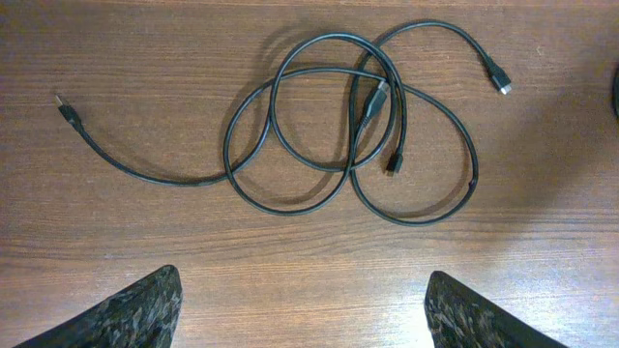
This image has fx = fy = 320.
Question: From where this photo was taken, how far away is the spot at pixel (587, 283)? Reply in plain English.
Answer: Maybe 37.2 cm.

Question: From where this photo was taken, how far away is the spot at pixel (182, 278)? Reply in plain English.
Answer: Maybe 33.3 cm.

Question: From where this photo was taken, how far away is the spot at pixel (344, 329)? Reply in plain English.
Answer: Maybe 34.7 cm.

